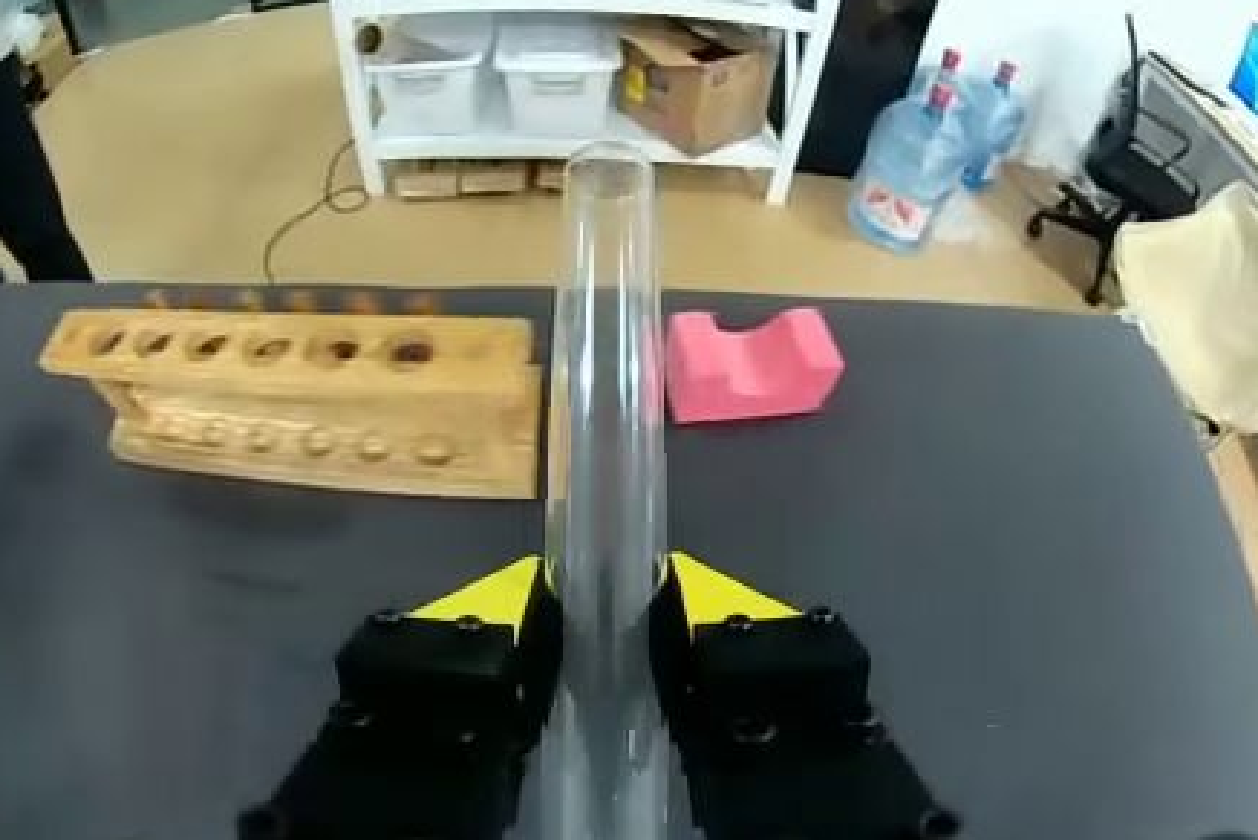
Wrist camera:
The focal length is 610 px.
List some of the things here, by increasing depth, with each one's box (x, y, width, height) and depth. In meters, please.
wooden test tube rack: [40, 309, 502, 190]; 0.250 m
pink foam block: [667, 306, 178, 118]; 0.294 m
white plastic bin: [364, 14, 129, 122]; 1.332 m
cardboard box: [617, 20, 162, 136]; 1.346 m
white plastic bin: [496, 17, 124, 122]; 1.347 m
white storage shelf: [375, 84, 407, 86]; 1.494 m

